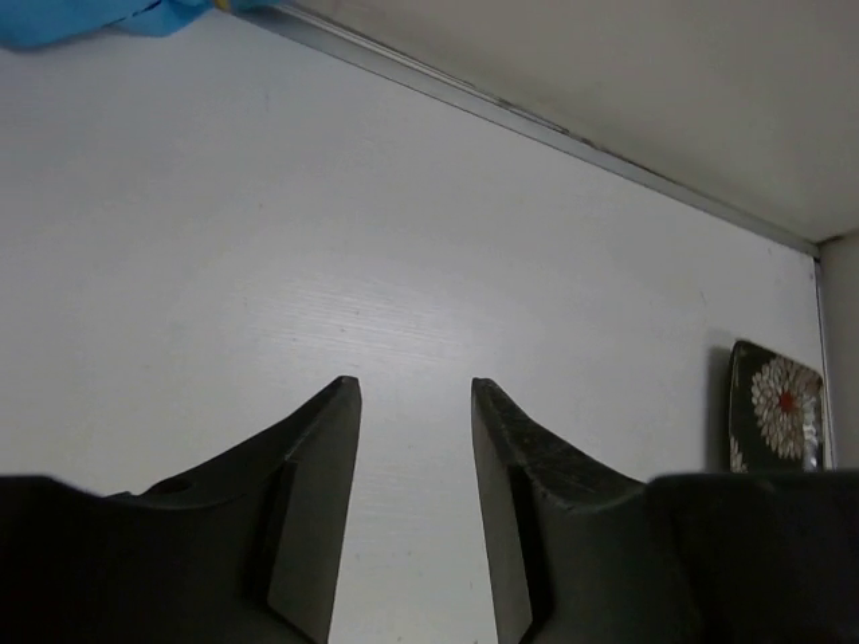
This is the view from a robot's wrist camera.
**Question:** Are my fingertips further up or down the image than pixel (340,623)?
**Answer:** Up

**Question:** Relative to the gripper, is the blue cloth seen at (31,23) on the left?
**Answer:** Yes

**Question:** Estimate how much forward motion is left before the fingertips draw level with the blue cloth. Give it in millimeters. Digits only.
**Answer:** 293

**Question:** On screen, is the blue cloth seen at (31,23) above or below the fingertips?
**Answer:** Above

